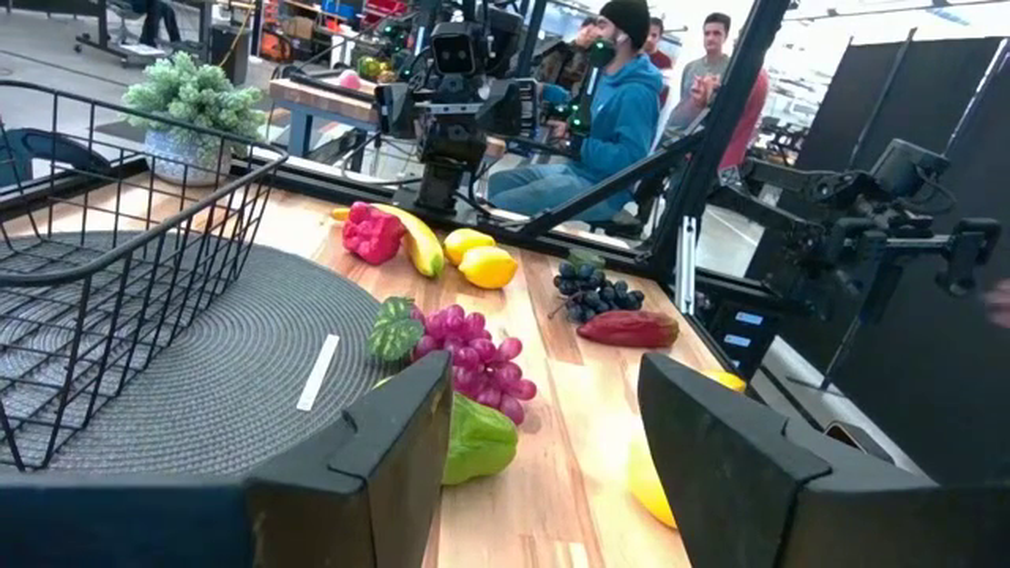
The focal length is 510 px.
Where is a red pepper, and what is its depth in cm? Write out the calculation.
Position in the image: (373, 227)
Edge pixels: (344, 223), (398, 247)
Span in pixels = √((398 − 344)² + (247 − 223)²) = 59 px
Real span ≈ 6.7 cm
Distance = focal length × real span ÷ span in pixels = 510 × 6.7 ÷ 59 = 57.9 cm
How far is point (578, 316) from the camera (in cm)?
58.8
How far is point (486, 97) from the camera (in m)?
0.577
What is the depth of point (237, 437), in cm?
30.4
